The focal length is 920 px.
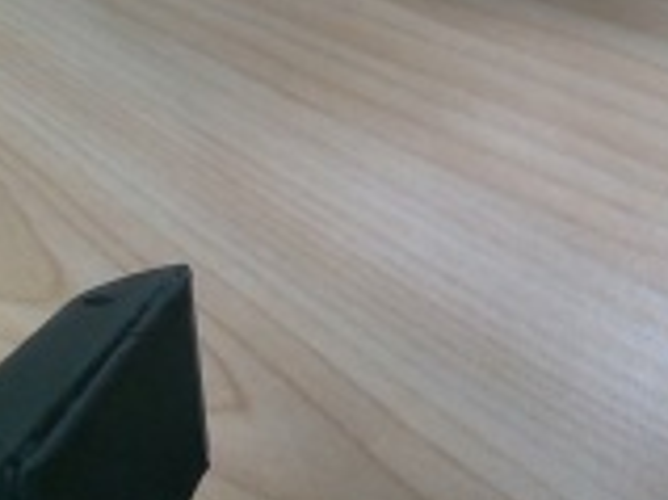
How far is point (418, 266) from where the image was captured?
158mm

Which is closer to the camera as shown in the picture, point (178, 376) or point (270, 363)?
point (178, 376)

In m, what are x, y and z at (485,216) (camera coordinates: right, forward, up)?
(0.027, 0.162, 0.006)

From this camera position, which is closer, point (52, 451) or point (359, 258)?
point (52, 451)

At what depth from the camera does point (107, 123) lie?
185 millimetres

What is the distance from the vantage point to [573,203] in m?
0.160

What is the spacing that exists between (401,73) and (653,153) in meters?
0.052

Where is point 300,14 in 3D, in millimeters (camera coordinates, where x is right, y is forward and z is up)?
(-6, 194, 49)

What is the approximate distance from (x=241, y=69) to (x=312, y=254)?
47 millimetres

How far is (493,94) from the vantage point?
6.92 inches

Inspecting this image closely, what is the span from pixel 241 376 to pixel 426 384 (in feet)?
0.099

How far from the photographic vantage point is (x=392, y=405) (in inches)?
5.73

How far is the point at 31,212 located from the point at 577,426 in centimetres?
10.5

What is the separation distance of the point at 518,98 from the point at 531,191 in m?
0.022

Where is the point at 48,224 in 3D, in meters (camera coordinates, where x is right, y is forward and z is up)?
(-0.050, 0.174, 0.005)

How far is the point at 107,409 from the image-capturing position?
0.256 feet

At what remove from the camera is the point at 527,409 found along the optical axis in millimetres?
141

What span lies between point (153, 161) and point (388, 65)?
0.161ft

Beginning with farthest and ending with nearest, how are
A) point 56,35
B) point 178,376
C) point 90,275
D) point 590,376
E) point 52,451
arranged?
point 56,35
point 90,275
point 590,376
point 178,376
point 52,451

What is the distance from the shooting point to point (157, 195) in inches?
6.84

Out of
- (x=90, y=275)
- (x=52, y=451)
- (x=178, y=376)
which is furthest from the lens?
(x=90, y=275)

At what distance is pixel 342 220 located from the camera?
0.542 feet
